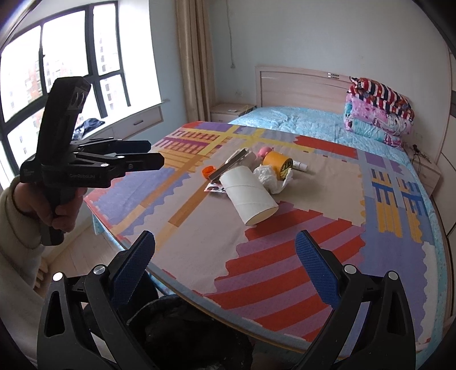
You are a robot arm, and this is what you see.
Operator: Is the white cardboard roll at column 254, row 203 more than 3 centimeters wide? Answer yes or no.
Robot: yes
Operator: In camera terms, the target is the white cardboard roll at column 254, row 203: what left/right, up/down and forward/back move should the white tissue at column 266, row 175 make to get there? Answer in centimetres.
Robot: left by 2.9, down by 4.3, back by 4.6
